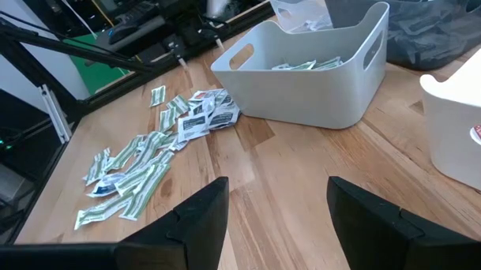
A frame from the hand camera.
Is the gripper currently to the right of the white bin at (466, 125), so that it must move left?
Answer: Nope.
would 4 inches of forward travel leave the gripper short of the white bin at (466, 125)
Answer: Nope.
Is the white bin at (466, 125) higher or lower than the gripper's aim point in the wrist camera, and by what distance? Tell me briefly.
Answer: Looks like 0.4 inches up.
